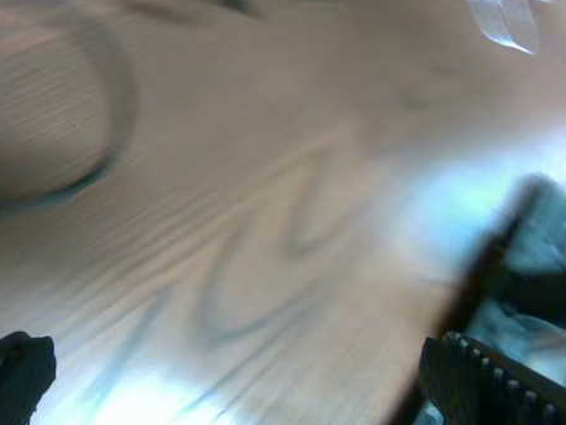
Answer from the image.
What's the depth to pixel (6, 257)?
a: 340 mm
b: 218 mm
b
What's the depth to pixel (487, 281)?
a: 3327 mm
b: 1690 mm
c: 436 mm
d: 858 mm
c
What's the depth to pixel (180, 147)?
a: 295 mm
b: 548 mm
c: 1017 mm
a
